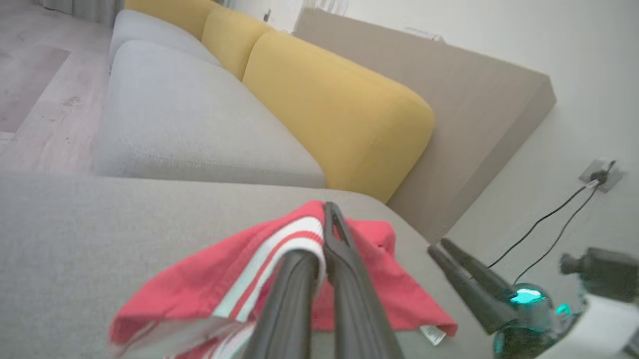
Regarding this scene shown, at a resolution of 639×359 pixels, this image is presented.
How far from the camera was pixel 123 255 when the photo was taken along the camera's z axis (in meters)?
0.237

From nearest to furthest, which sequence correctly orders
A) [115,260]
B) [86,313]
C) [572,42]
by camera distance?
[86,313] < [115,260] < [572,42]

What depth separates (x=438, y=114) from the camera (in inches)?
35.31

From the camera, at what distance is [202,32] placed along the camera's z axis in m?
2.203

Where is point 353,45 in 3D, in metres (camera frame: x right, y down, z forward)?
(0.174, -0.757, 1.251)

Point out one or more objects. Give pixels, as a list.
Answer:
- red-and-white striped hem (294, 239)

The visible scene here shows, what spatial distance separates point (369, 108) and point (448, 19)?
2.625 ft

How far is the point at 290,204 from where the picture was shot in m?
0.463

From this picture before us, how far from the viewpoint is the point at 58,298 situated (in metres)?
0.183

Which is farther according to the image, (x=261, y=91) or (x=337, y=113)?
(x=261, y=91)

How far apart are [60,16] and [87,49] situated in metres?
0.922

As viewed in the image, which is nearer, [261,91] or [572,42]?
[572,42]

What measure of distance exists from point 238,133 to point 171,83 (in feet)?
1.071

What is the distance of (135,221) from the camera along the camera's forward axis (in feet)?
0.918

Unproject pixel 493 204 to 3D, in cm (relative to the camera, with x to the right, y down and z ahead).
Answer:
(66.9, 5.1, 92.4)

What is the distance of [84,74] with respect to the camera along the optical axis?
1335 millimetres

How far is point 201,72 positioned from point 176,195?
89.3cm

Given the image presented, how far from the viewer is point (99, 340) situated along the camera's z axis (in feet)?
0.573
